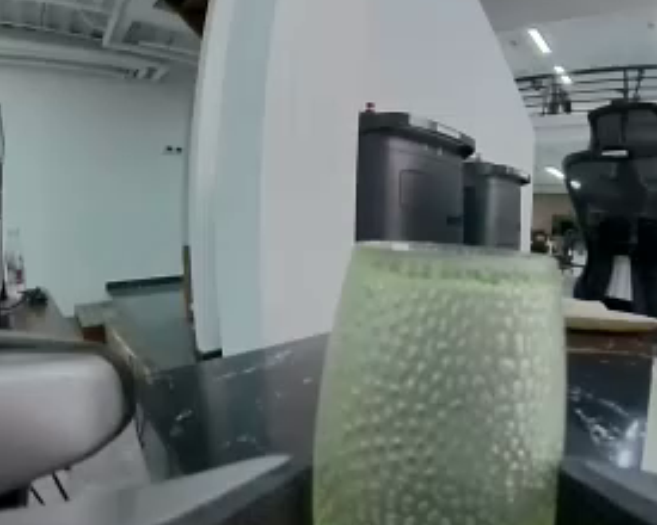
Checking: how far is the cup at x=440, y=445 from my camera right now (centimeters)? 7.4 cm
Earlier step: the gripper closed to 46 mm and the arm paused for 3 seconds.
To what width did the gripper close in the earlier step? 46 mm
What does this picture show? It shows a close view of a green-tinted glass in an indoor space, with dark lidded containers and a black chair behind it.
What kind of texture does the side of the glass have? Small raised bumps
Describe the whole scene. A textured, greenish glass stands close to the camera, in front of a dark, marbled surface. Behind it are a white wall or pillar and two dark grey containers with lids. A black mesh-backed chair is on the right, and a pale wall and exposed ceiling pipes are on the left.
